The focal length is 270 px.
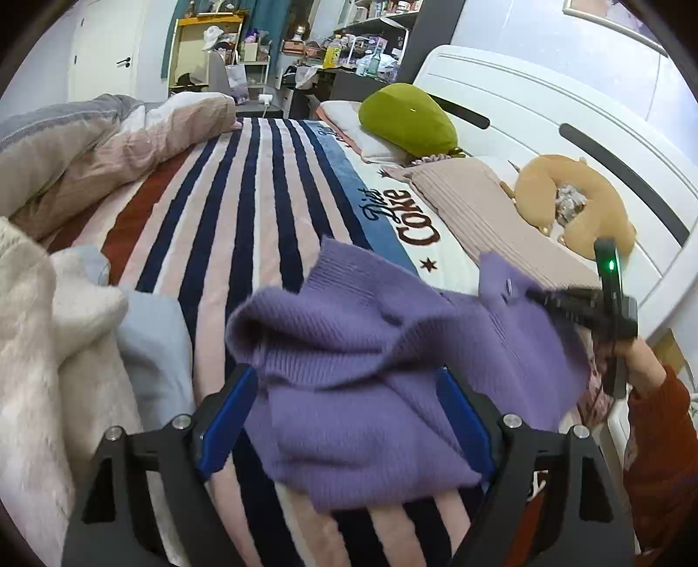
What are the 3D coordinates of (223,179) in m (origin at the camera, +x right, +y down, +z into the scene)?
(-0.282, -0.261, 0.522)

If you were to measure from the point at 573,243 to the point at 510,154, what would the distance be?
428mm

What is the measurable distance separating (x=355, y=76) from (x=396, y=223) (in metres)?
1.085

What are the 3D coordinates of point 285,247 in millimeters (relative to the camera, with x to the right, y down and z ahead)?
(-98, -74, 413)

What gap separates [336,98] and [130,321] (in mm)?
1381

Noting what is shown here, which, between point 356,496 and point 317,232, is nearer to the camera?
point 356,496

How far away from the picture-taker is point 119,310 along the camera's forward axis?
0.148 m

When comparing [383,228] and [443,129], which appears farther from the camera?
[443,129]

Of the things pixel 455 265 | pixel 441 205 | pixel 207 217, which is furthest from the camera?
pixel 441 205

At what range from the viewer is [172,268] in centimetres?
31.9

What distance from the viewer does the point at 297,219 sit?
0.475 metres

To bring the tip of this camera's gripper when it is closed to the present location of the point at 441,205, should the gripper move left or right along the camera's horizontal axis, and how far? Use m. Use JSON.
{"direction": "right", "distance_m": 0.234}

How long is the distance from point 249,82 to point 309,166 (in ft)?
7.284

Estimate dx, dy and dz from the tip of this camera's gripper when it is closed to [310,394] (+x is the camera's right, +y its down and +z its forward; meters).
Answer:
(-0.030, 0.049, 0.080)

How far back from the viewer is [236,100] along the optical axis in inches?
50.09

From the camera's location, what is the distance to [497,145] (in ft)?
2.505

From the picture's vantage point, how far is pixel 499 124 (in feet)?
2.412

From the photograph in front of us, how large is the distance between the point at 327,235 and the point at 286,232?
2.85 inches

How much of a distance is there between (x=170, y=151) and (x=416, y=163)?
0.716 metres

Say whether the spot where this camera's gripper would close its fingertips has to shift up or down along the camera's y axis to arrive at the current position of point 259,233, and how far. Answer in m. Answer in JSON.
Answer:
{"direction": "up", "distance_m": 0.136}

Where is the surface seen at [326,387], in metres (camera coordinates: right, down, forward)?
(-0.017, 0.079, 0.216)

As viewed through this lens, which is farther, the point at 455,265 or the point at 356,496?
the point at 455,265

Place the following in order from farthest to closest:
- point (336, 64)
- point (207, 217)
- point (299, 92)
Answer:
point (299, 92) → point (336, 64) → point (207, 217)

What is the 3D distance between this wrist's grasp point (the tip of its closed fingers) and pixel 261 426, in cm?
13.3

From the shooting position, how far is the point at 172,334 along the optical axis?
22.6 cm

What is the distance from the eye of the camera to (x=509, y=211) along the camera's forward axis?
0.581 m

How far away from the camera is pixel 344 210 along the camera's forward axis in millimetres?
535
